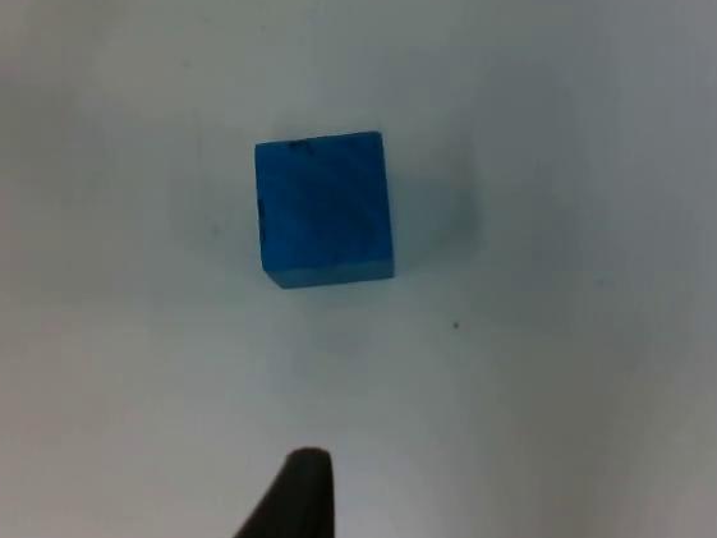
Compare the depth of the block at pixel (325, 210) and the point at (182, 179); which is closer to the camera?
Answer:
The block at pixel (325, 210), by the look of it.
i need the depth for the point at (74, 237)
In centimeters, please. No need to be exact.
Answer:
35 cm or so.
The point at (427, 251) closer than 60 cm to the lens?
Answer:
Yes.
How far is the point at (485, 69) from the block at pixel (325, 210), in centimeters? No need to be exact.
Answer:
Approximately 11 cm.
